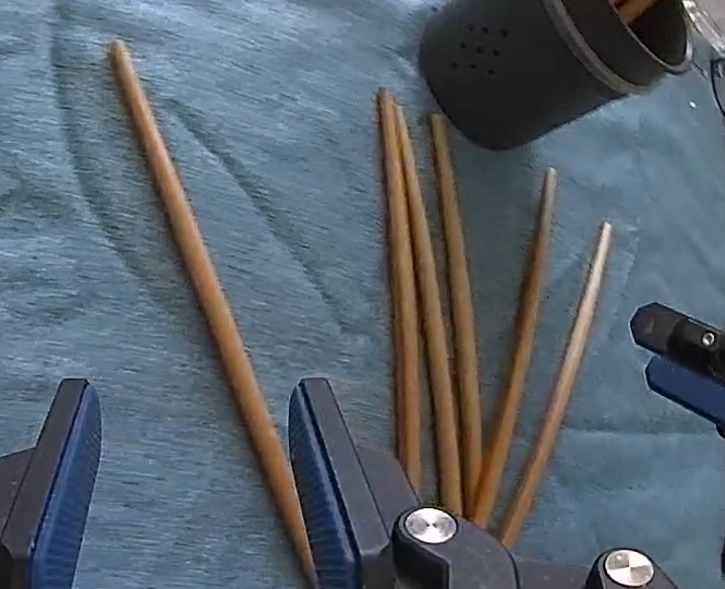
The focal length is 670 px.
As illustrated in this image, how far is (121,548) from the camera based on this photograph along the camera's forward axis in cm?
17.8

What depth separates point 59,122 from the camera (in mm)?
191

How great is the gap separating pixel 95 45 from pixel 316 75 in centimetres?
8.8

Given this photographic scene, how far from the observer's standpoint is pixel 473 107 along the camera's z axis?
0.914ft

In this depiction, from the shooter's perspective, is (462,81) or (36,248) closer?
(36,248)

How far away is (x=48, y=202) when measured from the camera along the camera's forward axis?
0.607 feet

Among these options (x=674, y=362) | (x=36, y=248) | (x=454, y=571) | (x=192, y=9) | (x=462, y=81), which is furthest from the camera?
(x=462, y=81)

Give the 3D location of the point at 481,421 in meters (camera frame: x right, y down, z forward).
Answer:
(0.049, 0.051, 0.265)

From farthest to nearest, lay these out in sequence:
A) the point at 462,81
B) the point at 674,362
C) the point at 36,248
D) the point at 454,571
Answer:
the point at 462,81 → the point at 674,362 → the point at 36,248 → the point at 454,571

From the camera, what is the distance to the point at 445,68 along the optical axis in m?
0.28

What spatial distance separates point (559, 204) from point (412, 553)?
270 mm

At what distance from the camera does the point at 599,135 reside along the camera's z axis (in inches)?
14.17

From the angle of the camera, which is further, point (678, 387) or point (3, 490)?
point (678, 387)

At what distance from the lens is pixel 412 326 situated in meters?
0.25

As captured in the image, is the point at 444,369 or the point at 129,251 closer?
the point at 129,251

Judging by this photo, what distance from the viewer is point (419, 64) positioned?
0.29 metres

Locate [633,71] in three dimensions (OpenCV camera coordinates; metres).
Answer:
(0.106, -0.079, 0.229)

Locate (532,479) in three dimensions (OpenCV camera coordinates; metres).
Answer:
(0.072, 0.075, 0.263)

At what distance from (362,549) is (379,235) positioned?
0.594ft

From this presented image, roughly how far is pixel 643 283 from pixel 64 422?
1.087 ft

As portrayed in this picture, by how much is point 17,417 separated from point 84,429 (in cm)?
8.6

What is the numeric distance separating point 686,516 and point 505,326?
0.19 m

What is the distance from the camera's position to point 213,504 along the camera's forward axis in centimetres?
19.7
